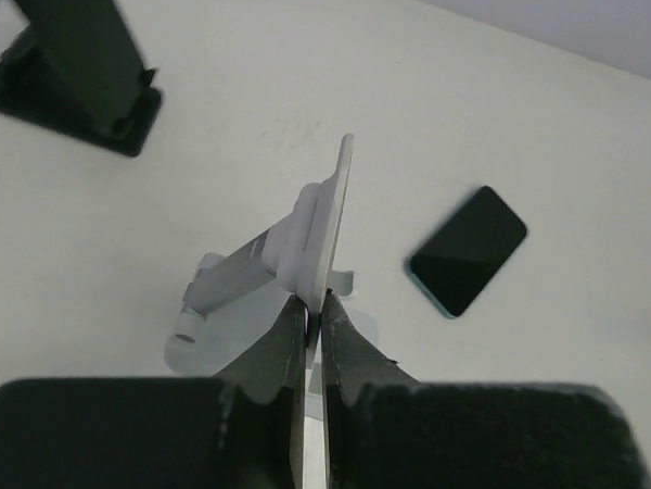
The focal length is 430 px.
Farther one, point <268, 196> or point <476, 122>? The more distant is point <476, 122>.
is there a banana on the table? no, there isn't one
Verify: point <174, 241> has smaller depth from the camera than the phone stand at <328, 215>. no
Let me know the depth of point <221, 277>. 19.4 cm.
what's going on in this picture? a dark gripper is holding a white stand over a pale table, with a phone lying to the right and a dark stand-like object in the top left corner.
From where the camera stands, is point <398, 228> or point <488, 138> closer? Point <398, 228>, by the look of it.
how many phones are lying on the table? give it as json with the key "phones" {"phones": 1}
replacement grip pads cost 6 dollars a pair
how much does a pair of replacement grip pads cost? a pair costs 6 dollars.
